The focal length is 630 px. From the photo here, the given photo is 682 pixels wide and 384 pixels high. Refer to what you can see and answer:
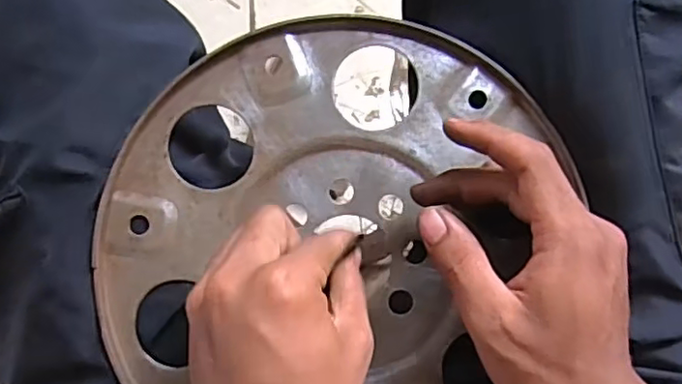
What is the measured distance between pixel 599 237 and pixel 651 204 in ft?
0.25

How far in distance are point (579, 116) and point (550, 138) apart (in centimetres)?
2.1

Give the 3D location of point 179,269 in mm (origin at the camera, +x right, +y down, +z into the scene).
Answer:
(-88, 43, 350)

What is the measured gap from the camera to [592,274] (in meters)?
0.27

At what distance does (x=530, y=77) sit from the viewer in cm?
34.3

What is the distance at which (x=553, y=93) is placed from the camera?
33.9 centimetres

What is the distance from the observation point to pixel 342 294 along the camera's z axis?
314 millimetres

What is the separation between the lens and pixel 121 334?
34.5 cm

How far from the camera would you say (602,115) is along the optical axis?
32.8 centimetres

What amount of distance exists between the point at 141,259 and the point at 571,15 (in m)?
0.26

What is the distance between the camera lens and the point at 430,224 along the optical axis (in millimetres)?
301

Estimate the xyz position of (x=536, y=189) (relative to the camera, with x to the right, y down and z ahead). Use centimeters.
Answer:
(8.9, -0.1, 28.2)

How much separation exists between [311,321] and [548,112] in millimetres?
178

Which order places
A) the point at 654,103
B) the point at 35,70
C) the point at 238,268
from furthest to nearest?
the point at 35,70
the point at 654,103
the point at 238,268

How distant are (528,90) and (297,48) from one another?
131 mm

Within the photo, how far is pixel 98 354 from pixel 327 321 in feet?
0.47

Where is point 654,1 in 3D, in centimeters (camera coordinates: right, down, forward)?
(16.5, -10.0, 32.6)

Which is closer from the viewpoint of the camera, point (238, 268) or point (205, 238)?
point (238, 268)

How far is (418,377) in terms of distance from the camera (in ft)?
1.12

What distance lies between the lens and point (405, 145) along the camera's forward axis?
0.35 metres

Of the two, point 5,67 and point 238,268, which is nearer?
point 238,268

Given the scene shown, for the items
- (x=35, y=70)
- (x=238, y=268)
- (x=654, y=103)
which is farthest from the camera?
(x=35, y=70)

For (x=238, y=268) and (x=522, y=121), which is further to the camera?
(x=522, y=121)
